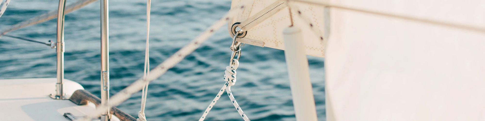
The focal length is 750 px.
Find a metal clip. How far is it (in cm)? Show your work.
Pixel: (235, 48)
Opposite edges: (232, 64), (237, 31)
Apparent span = sqrt((237 - 232)**2 + (64 - 31)**2) = 33 px
True span ~ 9.5 cm
Depth = focal length * true span / apparent span = 750 * 9.5 / 33 = 215.9 cm
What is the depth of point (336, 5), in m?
1.474
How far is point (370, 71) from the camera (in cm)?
148.0
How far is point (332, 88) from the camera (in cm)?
150.2
